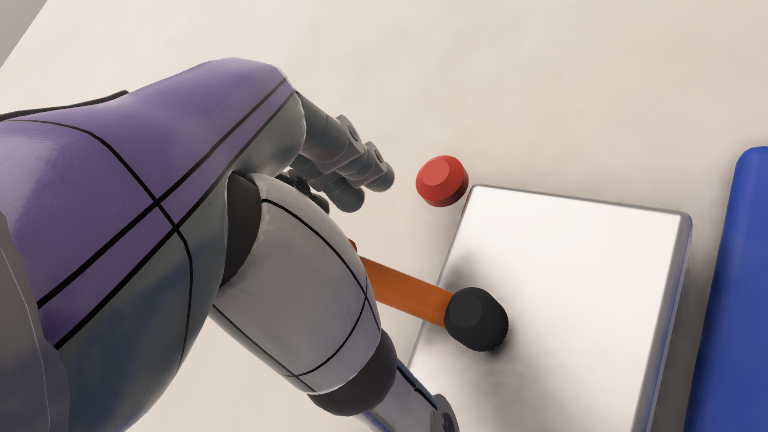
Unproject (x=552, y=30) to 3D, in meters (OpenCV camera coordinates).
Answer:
(0.110, -0.121, 0.331)

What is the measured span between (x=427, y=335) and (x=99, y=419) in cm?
18.4

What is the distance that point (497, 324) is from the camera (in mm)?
207

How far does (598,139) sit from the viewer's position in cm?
28.3

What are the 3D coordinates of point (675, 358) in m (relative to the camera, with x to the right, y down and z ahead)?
(0.127, 0.062, 0.222)

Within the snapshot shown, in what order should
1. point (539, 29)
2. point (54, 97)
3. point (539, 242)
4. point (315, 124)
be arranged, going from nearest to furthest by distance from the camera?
point (315, 124), point (539, 242), point (539, 29), point (54, 97)

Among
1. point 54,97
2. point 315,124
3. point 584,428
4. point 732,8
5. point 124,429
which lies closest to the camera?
point 124,429

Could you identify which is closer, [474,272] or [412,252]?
[474,272]

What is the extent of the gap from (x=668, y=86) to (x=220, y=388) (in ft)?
1.065

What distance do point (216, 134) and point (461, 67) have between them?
291mm

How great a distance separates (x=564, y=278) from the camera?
0.711 feet

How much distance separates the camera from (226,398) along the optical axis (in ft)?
1.068

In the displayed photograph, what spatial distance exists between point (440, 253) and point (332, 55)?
21.8 centimetres

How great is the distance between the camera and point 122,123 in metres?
0.074

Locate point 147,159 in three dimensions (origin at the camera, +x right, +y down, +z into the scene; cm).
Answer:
(-3.3, -0.8, 7.1)

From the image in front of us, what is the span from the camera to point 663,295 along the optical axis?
0.645ft

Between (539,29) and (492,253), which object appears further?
(539,29)

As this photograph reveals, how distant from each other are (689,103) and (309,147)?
21.7 centimetres

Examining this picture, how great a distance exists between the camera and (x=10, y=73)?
0.787 meters

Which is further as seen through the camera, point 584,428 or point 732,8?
point 732,8

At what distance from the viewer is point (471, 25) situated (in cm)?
36.7

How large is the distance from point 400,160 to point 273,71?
0.722 ft

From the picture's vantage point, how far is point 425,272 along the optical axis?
298 mm
